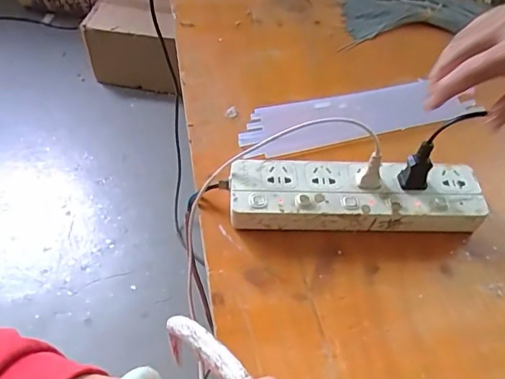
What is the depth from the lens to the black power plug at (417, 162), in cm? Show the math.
Opposite edges: (424, 141), (411, 190)
Real size across the line of sight ≈ 4.9 cm
Size in the image = √((424 − 411)² + (190 − 141)²) = 51 px
Focal length ≈ 480 px
Distance = focal length × real size / size in the image = 480 × 4.9 / 51 = 46.1 cm
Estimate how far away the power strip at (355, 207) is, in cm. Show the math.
Opposite edges: (229, 196), (485, 199)
Real size across the line of sight ≈ 25.9 cm
Size in the image = √((485 − 229)² + (199 − 196)²) = 256 px
Distance = focal length × real size / size in the image = 480 × 25.9 / 256 = 48.6 cm
